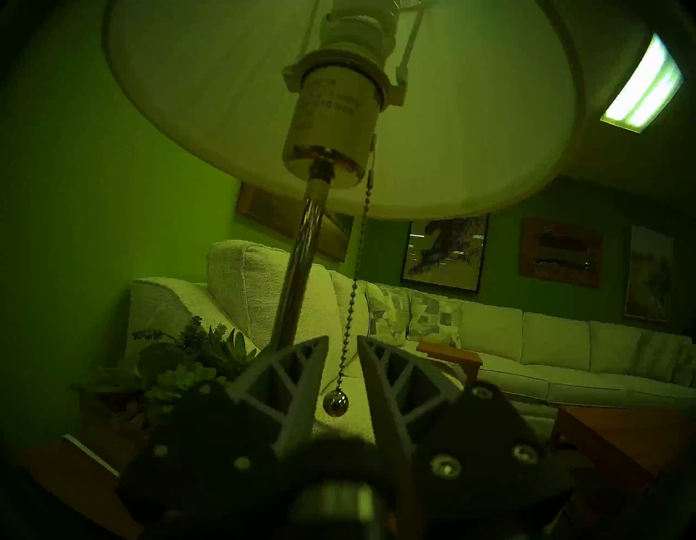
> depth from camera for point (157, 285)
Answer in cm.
54cm
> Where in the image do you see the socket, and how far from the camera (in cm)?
(331, 124), 12cm
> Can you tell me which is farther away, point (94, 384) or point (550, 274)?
point (550, 274)
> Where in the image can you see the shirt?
not in frame
